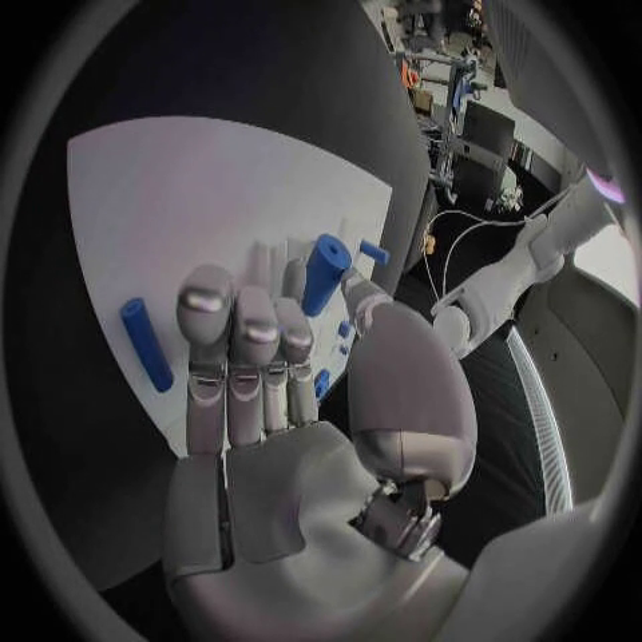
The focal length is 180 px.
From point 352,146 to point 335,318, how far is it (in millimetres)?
198

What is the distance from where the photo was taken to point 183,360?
110mm

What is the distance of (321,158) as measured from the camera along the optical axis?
134mm

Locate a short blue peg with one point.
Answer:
(324, 272)

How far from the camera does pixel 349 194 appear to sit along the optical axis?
0.609 feet

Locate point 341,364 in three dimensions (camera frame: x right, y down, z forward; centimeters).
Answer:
(6.4, 8.8, 44.4)

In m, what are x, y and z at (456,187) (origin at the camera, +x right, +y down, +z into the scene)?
(0.875, -0.662, 0.802)

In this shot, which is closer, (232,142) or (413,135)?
(232,142)

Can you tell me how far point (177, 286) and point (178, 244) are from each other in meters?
0.022

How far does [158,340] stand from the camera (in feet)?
0.296

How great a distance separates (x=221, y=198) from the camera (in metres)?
0.090

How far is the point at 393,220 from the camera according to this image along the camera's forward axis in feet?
1.136

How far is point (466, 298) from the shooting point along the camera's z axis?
12.50 inches

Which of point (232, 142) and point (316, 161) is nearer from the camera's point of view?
point (232, 142)

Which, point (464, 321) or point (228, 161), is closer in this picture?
point (228, 161)

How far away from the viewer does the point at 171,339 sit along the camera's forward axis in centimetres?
9.6

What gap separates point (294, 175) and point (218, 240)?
7.1 cm

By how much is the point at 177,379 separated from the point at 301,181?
0.157 meters
